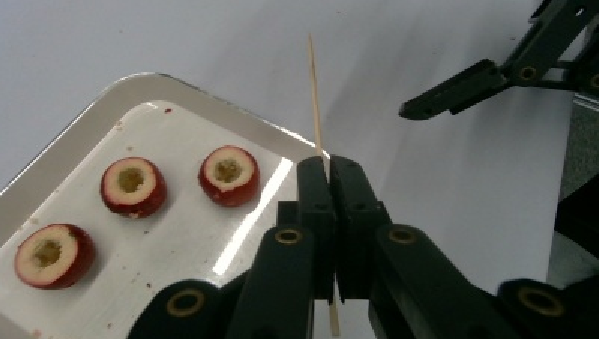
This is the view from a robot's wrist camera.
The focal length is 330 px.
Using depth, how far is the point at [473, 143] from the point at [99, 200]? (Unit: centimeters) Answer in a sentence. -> From the point at [473, 143] to the point at [99, 200] it is 22.0 cm.
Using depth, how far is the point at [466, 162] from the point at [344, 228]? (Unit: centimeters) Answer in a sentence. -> From the point at [466, 162] to the point at [344, 228] it is 15.1 cm.
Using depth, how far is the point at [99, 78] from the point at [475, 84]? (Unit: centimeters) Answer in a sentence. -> From the point at [99, 78] to the point at [475, 84] it is 21.8 cm.
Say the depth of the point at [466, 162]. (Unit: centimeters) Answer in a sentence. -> In camera coordinates, the point at [466, 162] has a depth of 19.8 cm.
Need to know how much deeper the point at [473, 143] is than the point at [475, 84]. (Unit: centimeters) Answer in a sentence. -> Taking the point at [475, 84] as the reference, the point at [473, 143] is farther away by 7.2 cm.
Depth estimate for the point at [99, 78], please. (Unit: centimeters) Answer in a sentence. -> From the lens, the point at [99, 78] is about 20.9 cm away.
